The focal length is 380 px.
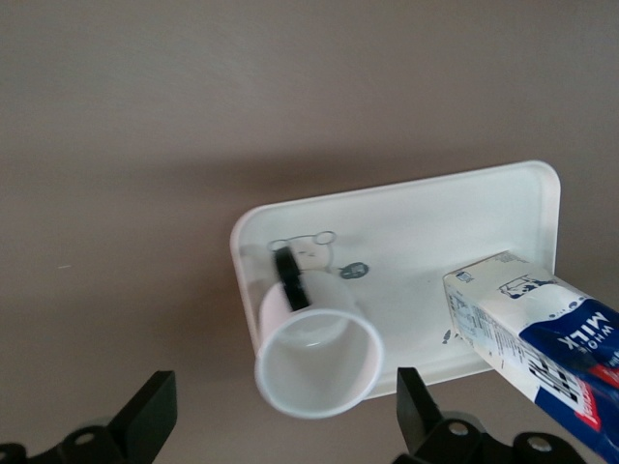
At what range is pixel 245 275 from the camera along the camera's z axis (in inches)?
13.19

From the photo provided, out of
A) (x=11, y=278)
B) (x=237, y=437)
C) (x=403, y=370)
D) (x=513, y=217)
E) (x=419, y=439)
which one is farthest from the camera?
(x=237, y=437)

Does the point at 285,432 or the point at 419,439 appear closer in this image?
the point at 419,439

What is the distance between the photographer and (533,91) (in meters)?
0.328

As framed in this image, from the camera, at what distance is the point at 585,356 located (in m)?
0.239

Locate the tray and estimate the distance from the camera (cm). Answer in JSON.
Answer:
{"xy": [434, 223], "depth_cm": 34.9}

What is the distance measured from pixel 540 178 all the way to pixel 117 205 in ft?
1.239

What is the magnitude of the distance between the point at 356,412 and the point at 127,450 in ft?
1.095

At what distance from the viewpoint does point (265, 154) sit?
0.309 m

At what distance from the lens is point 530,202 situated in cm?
35.7

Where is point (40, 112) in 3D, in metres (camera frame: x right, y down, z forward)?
(-0.202, -0.092, 0.276)

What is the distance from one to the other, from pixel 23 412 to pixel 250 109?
34.5cm

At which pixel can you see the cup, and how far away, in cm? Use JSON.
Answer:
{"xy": [314, 354], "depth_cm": 36.7}

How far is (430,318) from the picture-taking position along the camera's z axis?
381 millimetres

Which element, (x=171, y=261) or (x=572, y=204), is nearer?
(x=171, y=261)

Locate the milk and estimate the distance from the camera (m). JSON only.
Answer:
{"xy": [542, 338], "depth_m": 0.255}

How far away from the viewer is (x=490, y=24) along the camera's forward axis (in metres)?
0.305

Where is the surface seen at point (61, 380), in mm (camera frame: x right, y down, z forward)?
(-231, 132, 341)

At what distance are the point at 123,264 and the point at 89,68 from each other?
0.155 metres

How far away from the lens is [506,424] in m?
0.443
